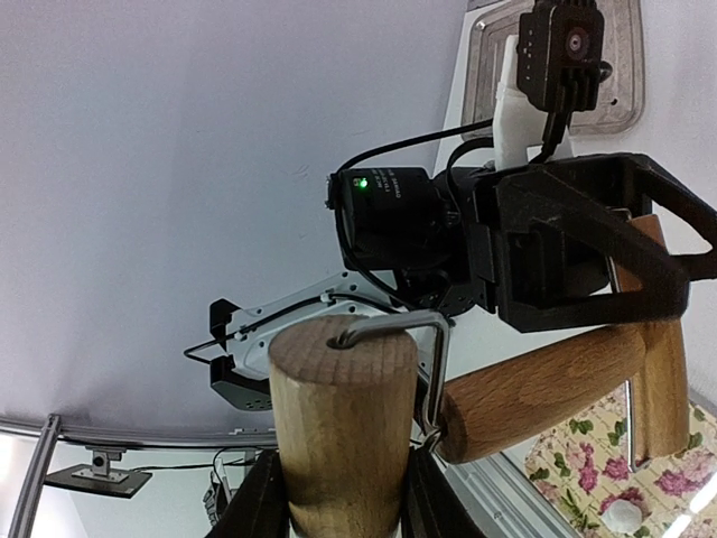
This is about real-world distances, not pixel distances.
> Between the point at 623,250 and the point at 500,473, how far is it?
Best guess: 50.8cm.
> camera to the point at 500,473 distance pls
Approximately 48.4cm.
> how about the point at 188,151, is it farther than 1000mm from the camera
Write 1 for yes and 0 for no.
0
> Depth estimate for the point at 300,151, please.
The camera is 65.7cm from the point at 300,151.
